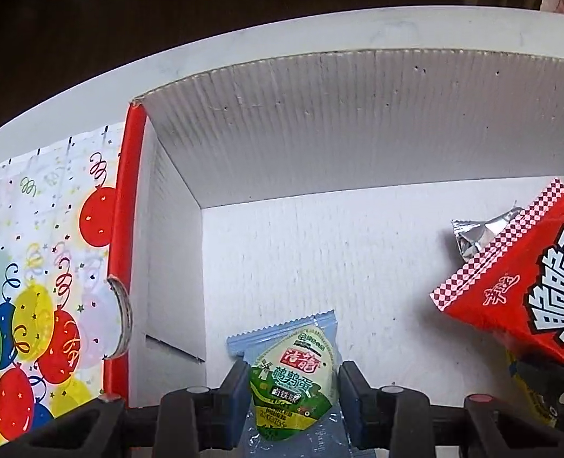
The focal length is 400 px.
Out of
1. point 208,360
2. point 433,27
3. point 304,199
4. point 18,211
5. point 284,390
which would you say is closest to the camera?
point 284,390

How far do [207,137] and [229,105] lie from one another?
2.5 centimetres

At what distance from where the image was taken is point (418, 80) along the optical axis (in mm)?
174

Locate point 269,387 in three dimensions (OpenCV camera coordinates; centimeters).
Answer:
(-0.5, 5.9, 14.2)

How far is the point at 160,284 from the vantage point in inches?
6.74

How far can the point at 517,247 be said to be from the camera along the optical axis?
173mm

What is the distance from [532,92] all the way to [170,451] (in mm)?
218

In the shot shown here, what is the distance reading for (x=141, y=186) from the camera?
0.16 meters

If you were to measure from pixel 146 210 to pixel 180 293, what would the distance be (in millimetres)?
50

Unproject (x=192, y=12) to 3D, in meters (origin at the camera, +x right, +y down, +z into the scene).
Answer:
(-0.394, -0.957, 1.564)

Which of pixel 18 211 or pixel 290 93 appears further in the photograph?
pixel 18 211

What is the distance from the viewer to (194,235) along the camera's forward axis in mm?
236

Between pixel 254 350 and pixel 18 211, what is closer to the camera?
pixel 254 350

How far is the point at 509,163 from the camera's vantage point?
0.744ft

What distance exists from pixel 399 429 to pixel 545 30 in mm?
418

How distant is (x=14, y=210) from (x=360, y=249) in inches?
11.16

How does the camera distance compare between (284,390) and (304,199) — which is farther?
(304,199)

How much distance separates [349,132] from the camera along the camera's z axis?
0.21 meters

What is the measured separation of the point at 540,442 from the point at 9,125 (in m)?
0.47

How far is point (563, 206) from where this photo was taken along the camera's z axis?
176 mm

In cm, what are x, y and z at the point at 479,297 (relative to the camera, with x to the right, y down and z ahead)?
(9.0, 2.9, 16.6)

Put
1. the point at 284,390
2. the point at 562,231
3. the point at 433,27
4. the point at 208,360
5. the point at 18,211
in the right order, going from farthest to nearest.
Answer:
the point at 433,27 → the point at 18,211 → the point at 208,360 → the point at 562,231 → the point at 284,390

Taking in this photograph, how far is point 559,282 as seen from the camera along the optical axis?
0.502 feet
